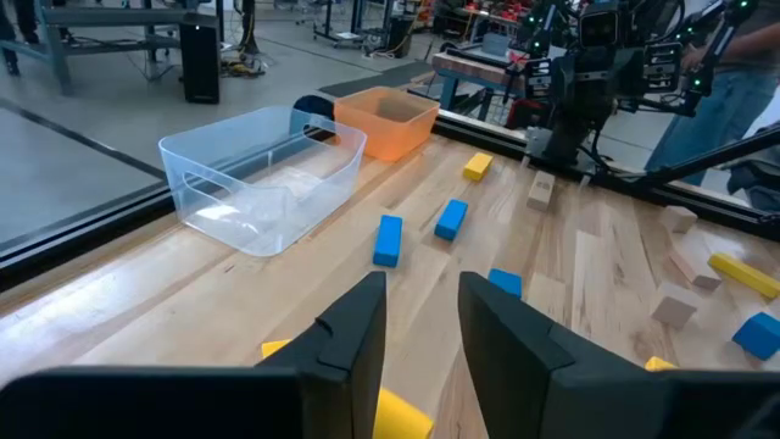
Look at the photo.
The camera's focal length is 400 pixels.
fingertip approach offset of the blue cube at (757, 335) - 225 millimetres
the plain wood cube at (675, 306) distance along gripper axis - 244 millimetres
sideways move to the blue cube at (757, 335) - 344 millimetres right
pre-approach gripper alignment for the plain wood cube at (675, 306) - 272 millimetres right; 157 millimetres down
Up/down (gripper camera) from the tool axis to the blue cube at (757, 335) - down
